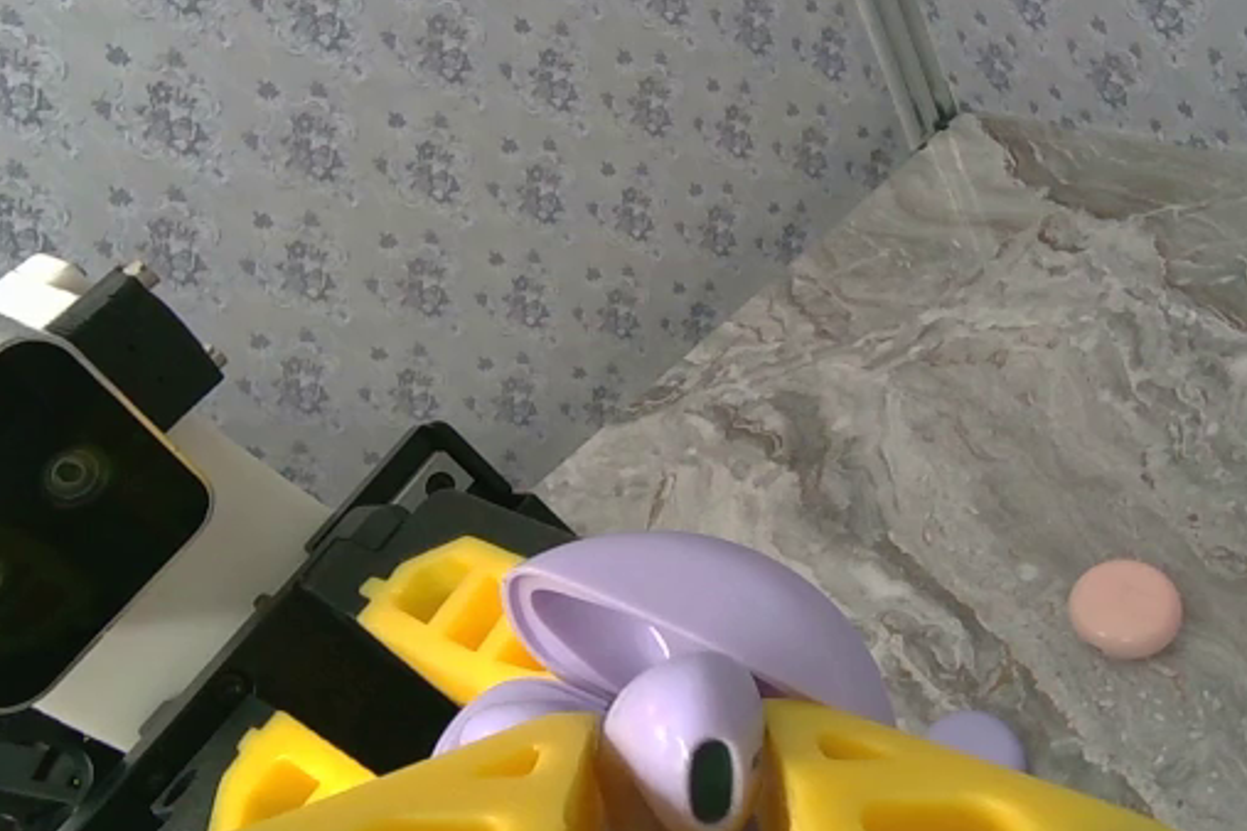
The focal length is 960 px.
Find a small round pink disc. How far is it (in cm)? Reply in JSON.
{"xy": [1125, 608], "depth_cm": 44.7}
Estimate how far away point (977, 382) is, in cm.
62.0
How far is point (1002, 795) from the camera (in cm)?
7.0
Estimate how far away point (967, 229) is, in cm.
73.7
